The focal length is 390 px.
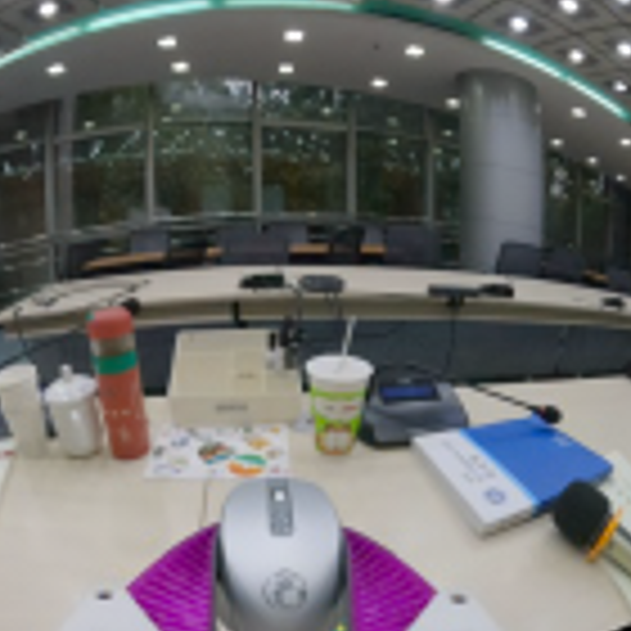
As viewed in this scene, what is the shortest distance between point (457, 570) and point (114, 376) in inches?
19.46

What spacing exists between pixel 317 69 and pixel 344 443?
4.848m

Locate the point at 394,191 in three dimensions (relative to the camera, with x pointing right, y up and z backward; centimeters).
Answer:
(118.7, 187.8, -563.4)

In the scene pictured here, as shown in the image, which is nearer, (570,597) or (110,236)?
(570,597)

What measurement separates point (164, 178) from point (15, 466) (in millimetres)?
4920

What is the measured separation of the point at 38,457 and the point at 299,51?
4487 mm

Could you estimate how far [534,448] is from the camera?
1.730 feet

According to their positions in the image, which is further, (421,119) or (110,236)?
(421,119)

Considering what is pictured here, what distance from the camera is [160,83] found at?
13.913 ft

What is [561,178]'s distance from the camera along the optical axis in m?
5.793

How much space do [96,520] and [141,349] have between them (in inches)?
70.74

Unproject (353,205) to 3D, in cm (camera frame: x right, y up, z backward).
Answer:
(56.4, 160.5, -553.4)

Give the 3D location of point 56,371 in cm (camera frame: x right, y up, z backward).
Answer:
(-150.3, -27.5, -192.7)

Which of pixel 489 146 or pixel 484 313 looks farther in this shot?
pixel 489 146

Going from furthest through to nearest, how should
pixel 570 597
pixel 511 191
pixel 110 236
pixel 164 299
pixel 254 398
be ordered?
pixel 110 236 → pixel 511 191 → pixel 164 299 → pixel 254 398 → pixel 570 597

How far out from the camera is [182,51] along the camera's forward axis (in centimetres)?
333.9

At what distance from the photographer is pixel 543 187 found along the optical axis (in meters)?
3.623

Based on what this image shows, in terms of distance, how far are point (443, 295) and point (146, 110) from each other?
455.3cm

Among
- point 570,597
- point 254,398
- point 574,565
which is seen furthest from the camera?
point 254,398

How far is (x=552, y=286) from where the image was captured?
257.8cm

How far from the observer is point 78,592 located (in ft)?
0.884

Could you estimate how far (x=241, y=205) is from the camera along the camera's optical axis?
16.616 ft

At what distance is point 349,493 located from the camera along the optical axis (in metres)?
0.473
